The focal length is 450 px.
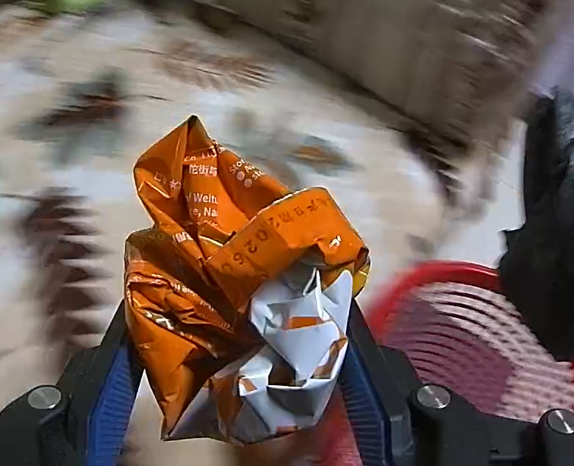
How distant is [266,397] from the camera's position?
9.0 centimetres

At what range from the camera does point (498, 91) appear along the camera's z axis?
41.6cm

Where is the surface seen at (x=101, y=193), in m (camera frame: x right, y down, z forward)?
(-0.139, -0.028, 0.317)

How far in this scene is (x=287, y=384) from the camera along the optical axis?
92 mm

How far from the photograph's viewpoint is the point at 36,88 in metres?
0.40

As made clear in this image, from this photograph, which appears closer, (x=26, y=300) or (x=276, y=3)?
(x=26, y=300)

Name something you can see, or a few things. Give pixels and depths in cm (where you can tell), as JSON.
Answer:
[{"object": "patterned bedsheet", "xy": [6, 86], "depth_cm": 38.7}, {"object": "wadded black plastic bag", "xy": [565, 218], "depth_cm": 14.4}, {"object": "red plastic basket", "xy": [469, 350]}]

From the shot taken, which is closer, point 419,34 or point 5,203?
point 5,203

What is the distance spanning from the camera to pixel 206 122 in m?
0.42

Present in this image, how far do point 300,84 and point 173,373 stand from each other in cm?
47.3

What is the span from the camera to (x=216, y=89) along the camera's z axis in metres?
0.47

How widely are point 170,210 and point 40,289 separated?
18.8 centimetres

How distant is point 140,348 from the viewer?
9.8cm

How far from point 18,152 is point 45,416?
1.096 feet

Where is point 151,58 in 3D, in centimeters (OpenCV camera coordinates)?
(-16.0, -20.7, 49.1)

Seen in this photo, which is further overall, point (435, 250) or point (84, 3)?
point (84, 3)

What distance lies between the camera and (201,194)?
10.7 centimetres

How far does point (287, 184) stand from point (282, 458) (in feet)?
0.72
